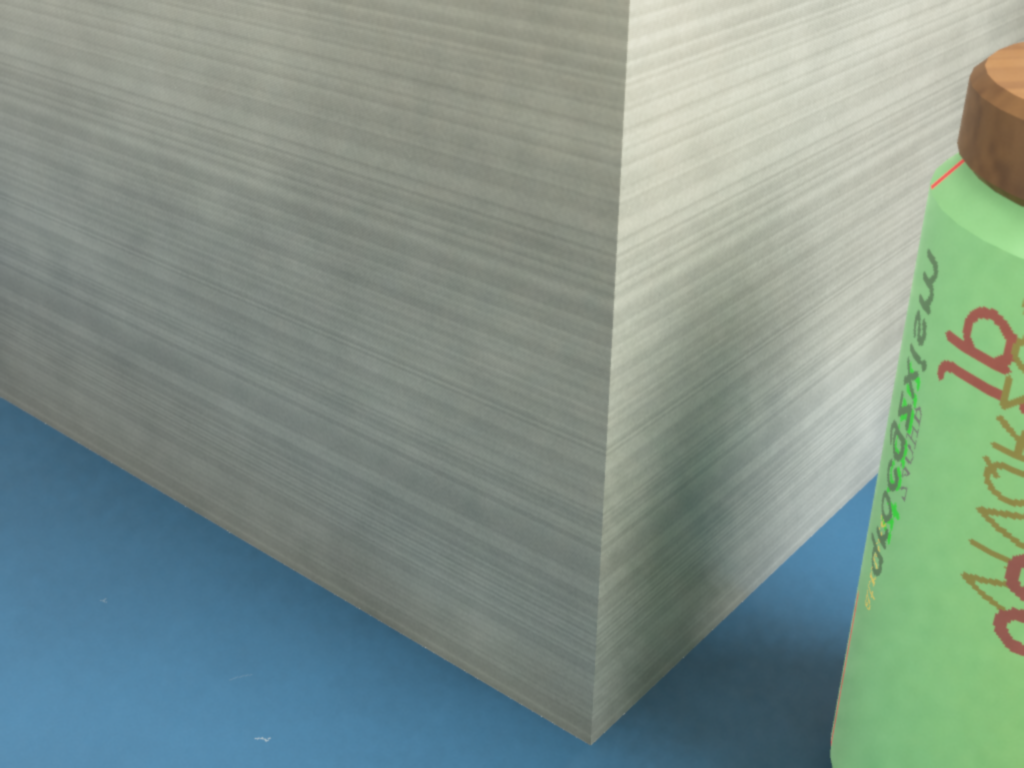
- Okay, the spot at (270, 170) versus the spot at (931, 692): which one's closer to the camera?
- That's the spot at (931, 692).
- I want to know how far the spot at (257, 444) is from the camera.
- Its depth is about 12.5 in.
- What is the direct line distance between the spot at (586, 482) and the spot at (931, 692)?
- Best guess: 2.9 in.
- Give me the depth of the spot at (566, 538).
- 10.0 in.
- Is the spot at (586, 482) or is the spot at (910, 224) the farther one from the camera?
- The spot at (910, 224), I'd say.
